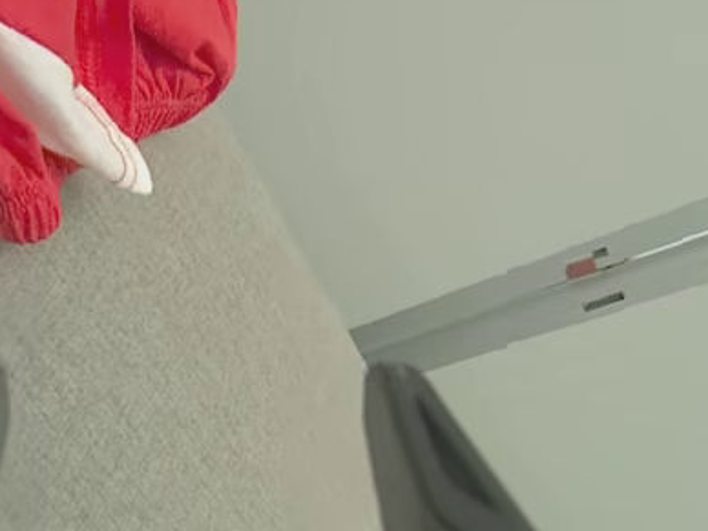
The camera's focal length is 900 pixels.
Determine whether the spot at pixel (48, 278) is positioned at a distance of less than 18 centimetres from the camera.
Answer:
no
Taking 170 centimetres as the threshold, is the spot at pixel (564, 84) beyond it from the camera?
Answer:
no
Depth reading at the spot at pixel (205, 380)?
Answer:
about 31.7 centimetres
